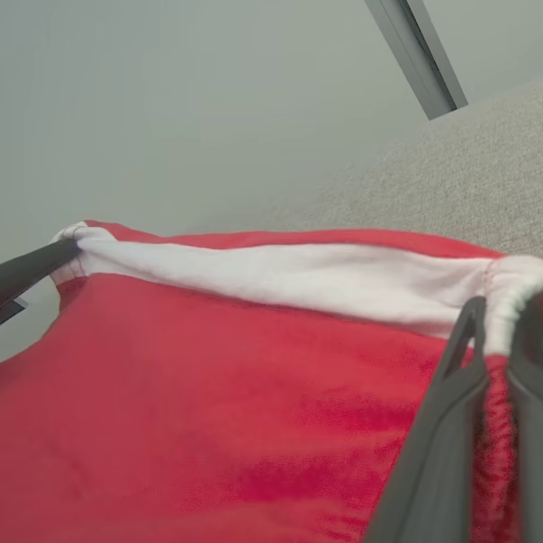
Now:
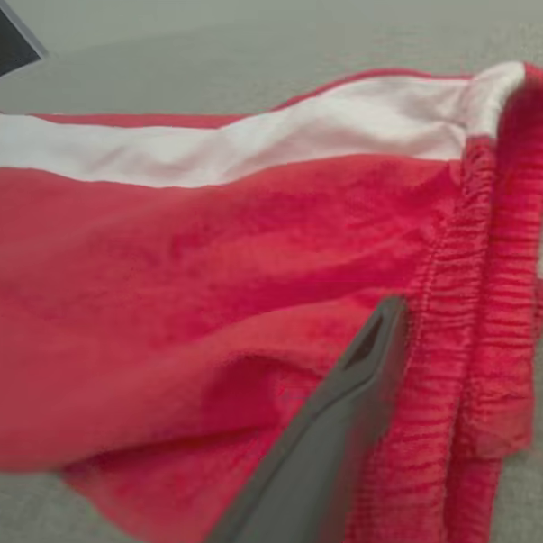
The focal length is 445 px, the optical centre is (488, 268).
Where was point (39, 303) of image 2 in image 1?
out of view
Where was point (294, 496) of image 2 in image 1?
on the gripper
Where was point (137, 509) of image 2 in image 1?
out of view
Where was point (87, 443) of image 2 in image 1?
out of view
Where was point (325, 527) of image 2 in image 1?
on the gripper
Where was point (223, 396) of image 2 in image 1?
out of view
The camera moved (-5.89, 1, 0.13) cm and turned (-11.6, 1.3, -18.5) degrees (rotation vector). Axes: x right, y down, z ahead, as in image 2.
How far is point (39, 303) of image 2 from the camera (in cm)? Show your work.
In image 1: out of view, so can't triangulate
Depth by eye ≈ 13.6 cm
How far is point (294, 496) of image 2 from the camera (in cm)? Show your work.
In image 1: it moves with the camera, so can't triangulate
Depth by eye ≈ 6.1 cm
